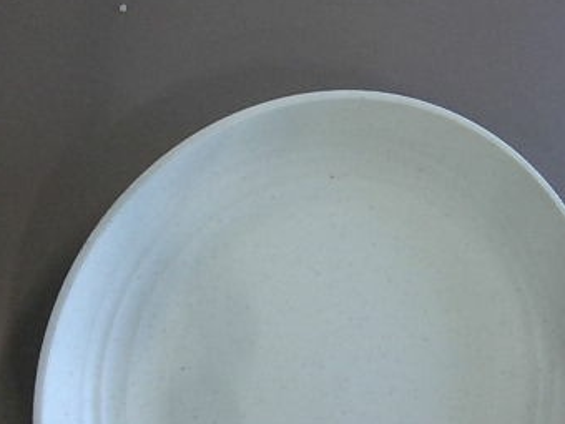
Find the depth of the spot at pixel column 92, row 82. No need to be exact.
About 0.27 m.

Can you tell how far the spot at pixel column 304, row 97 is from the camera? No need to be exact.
About 0.25 m.

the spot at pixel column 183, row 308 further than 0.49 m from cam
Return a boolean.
False

